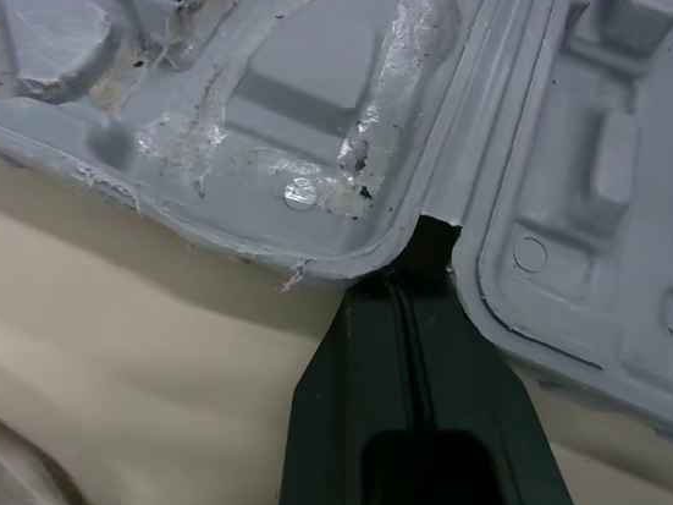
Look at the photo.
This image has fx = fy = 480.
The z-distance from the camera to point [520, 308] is 8.5 cm.
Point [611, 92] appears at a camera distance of 11.6 cm.
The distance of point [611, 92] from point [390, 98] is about 5.9 cm.
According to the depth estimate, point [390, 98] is 10.4 cm from the camera.
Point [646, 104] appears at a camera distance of 11.8 cm.
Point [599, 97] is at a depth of 11.5 cm.
